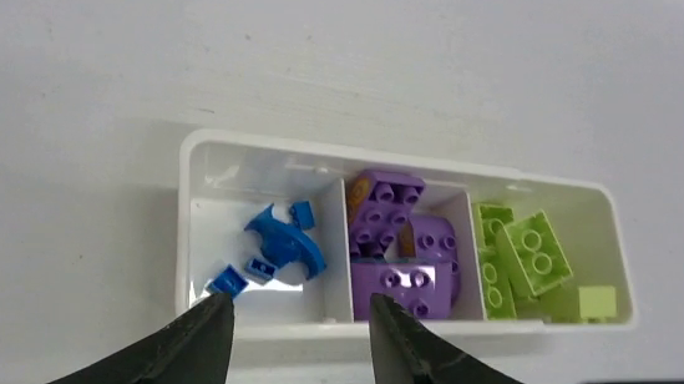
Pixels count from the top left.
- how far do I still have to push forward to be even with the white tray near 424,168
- 12.5 centimetres ahead.
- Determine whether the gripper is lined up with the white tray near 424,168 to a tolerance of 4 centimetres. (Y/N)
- N
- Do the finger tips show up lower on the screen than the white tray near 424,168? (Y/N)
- Y.
